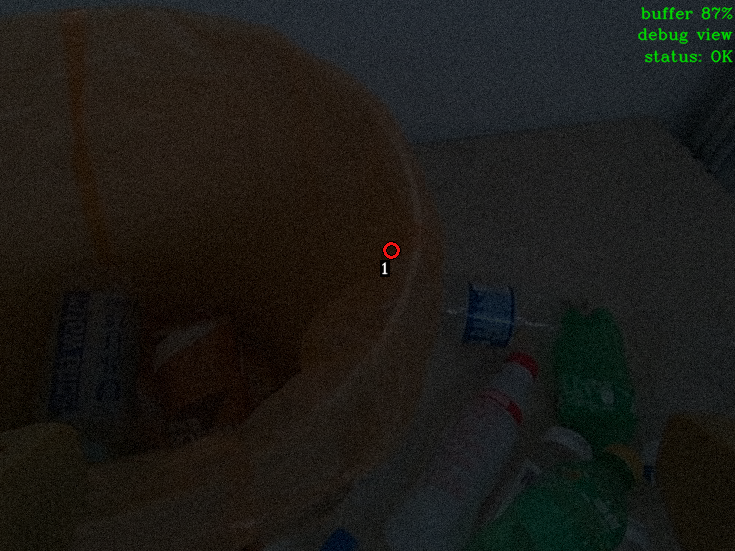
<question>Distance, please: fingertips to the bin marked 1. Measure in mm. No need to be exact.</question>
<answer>137 mm</answer>
